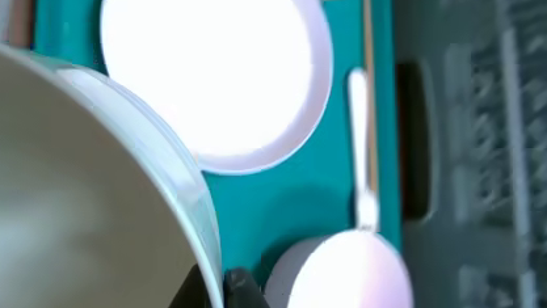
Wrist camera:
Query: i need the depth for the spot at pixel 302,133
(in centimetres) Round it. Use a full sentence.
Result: Relative to the camera, the spot at pixel 302,133 sits at a depth of 34 centimetres.
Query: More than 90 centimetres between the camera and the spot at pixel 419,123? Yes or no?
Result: no
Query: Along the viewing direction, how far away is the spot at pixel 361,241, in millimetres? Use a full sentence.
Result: The range from the camera to the spot at pixel 361,241 is 339 millimetres.
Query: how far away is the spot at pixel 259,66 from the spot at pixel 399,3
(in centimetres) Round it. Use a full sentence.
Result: The spot at pixel 259,66 lies at a distance from the spot at pixel 399,3 of about 18 centimetres.
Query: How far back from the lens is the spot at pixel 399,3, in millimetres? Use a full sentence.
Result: The spot at pixel 399,3 appears at a camera distance of 427 millimetres.
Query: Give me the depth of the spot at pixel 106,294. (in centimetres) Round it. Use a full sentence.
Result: Relative to the camera, the spot at pixel 106,294 sits at a depth of 13 centimetres.
